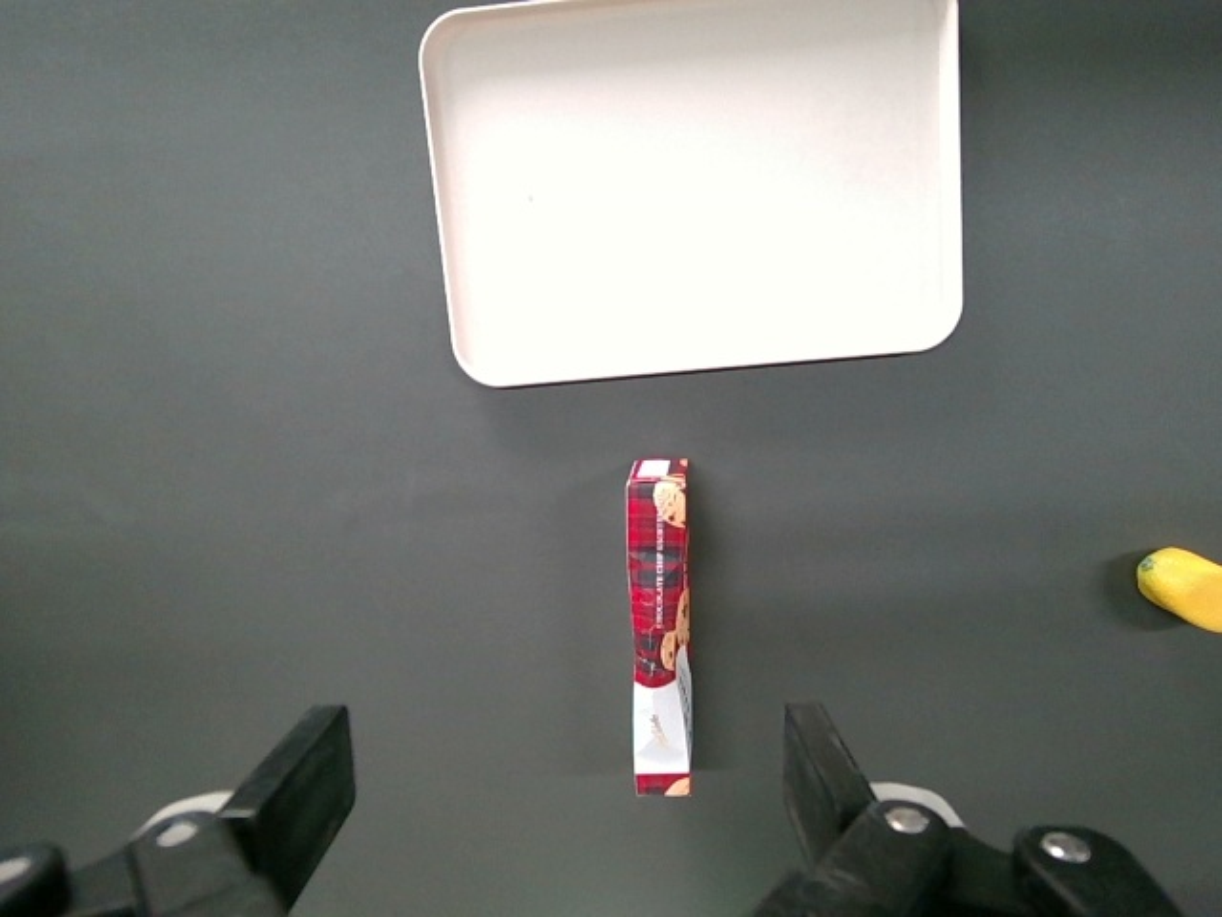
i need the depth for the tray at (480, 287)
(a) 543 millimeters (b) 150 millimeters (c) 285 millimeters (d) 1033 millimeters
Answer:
(a) 543 millimeters
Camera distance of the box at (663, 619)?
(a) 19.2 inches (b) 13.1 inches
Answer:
(a) 19.2 inches
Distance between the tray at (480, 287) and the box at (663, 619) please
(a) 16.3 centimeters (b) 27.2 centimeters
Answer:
(b) 27.2 centimeters
